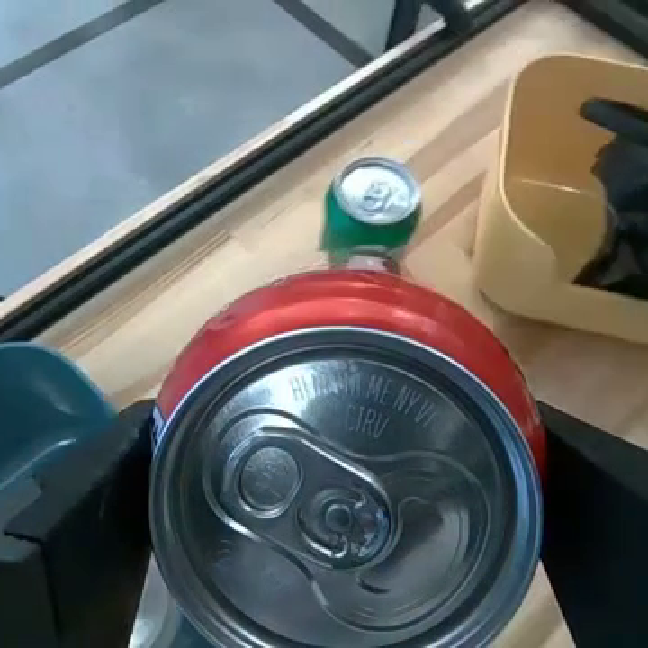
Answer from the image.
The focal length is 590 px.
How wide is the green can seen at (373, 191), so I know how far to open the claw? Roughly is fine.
around 6 cm
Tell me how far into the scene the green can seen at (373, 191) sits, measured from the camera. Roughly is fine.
around 38 cm
